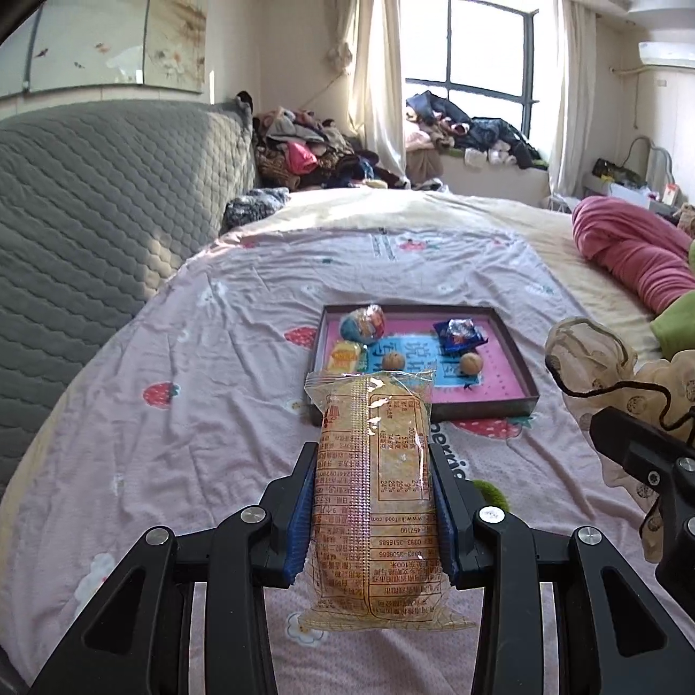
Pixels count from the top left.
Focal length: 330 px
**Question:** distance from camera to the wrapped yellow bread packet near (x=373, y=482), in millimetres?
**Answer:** Close to 96 mm.

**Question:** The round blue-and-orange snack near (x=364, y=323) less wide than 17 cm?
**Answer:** yes

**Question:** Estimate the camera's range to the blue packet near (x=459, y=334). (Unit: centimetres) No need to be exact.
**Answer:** The camera is 51 cm from the blue packet near (x=459, y=334).

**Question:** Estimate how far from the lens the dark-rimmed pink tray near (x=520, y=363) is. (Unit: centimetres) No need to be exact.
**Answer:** 46 cm, roughly.

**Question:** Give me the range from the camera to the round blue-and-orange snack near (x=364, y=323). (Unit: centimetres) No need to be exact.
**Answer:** Estimated at 49 cm.

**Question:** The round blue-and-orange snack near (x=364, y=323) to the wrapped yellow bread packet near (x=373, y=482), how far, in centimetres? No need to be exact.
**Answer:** The distance is about 41 cm.

